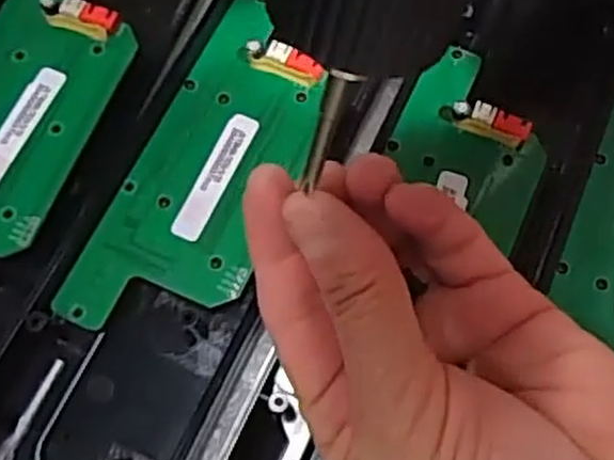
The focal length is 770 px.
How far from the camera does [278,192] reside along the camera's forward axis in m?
0.17

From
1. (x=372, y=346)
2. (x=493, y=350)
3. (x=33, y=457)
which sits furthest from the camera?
(x=33, y=457)

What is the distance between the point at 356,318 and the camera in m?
0.17

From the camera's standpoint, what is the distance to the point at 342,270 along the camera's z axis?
16.8 centimetres

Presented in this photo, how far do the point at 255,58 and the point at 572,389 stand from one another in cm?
16.6

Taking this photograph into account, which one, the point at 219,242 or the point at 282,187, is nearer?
the point at 282,187

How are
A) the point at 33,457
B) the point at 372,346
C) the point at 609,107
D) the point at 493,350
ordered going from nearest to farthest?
the point at 372,346 → the point at 493,350 → the point at 33,457 → the point at 609,107

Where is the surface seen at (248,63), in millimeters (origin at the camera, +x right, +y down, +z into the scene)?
(-21, -62, 283)

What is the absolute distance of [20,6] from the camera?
0.29 m

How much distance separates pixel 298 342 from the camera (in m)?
0.19

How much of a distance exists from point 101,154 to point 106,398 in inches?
3.40

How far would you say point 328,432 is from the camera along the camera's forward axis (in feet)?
0.64

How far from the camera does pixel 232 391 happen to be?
0.843ft

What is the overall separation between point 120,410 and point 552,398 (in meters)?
0.14

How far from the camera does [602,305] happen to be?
25.1 cm

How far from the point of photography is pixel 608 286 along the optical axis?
252 millimetres

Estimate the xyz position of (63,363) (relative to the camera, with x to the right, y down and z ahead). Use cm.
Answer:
(-7.8, 4.3, 25.9)

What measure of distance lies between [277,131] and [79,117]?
0.07 m

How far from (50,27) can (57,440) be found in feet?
0.48

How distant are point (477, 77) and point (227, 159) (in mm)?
97

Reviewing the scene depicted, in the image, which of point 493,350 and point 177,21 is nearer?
point 493,350

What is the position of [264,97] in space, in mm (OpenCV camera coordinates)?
(-15, -48, 279)

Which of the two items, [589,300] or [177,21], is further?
[177,21]
